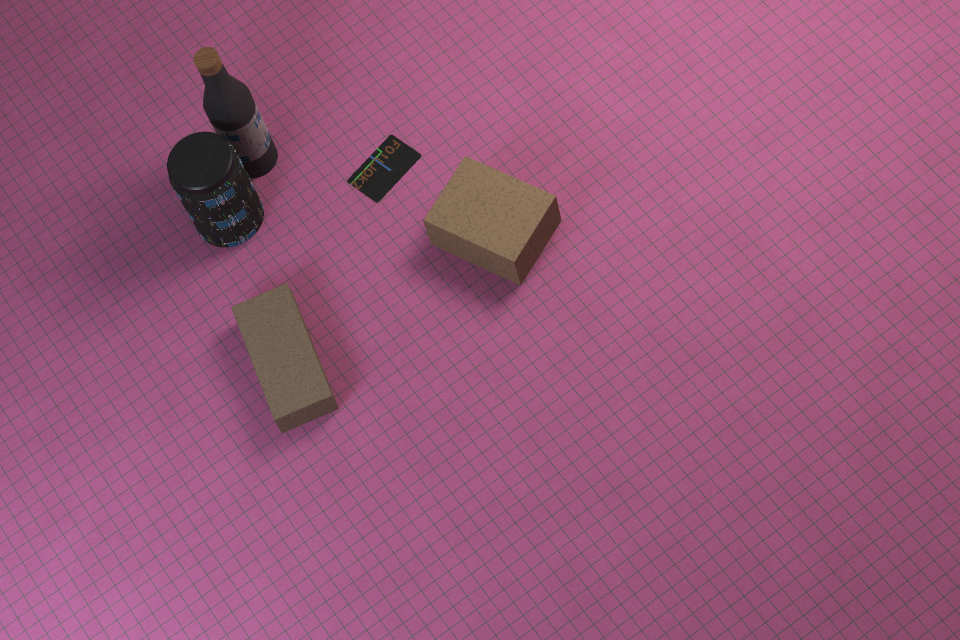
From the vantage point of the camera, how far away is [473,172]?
7.621ft

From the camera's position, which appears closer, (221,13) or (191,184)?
(191,184)

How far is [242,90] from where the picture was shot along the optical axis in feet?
7.586

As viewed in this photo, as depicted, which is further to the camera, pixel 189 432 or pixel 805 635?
pixel 189 432

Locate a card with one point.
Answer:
[384,168]

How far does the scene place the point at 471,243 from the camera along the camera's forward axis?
7.491 ft

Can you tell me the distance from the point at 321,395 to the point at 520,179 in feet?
1.243

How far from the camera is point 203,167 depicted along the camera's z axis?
228.1 centimetres

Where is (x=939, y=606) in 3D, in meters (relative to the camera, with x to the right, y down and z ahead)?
(0.497, 0.310, 2.072)

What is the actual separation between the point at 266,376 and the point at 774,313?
0.603 meters

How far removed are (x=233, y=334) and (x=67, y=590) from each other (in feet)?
1.198

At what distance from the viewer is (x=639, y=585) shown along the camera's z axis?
2131 millimetres

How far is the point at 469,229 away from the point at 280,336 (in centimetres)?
25.9

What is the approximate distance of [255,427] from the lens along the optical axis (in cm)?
228.5

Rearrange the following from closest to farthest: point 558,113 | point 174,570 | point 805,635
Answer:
point 805,635 < point 174,570 < point 558,113

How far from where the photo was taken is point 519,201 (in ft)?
7.533

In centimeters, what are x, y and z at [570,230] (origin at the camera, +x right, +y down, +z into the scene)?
(11.0, -10.9, 234.0)

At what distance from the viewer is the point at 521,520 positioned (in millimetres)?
2185
